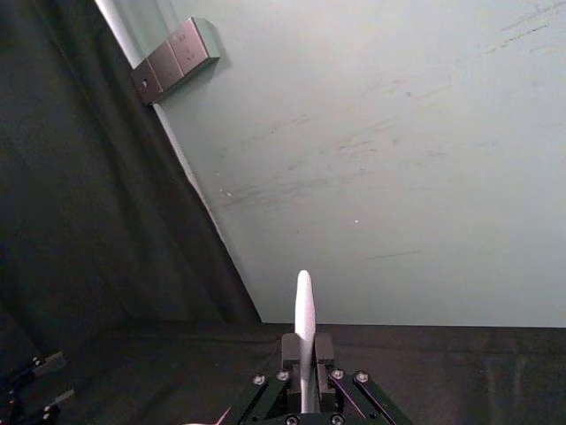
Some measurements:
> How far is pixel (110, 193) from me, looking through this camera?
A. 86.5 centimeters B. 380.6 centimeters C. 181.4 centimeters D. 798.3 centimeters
A. 86.5 centimeters
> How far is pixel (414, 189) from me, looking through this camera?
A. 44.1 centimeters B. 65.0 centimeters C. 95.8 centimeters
B. 65.0 centimeters
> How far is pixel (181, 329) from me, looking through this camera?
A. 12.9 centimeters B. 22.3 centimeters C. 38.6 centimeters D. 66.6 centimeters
D. 66.6 centimeters
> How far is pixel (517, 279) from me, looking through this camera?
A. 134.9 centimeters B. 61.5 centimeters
B. 61.5 centimeters
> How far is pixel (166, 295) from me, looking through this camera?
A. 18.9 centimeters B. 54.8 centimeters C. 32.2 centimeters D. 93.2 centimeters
D. 93.2 centimeters
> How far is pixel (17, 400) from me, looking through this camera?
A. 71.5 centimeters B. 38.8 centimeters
B. 38.8 centimeters
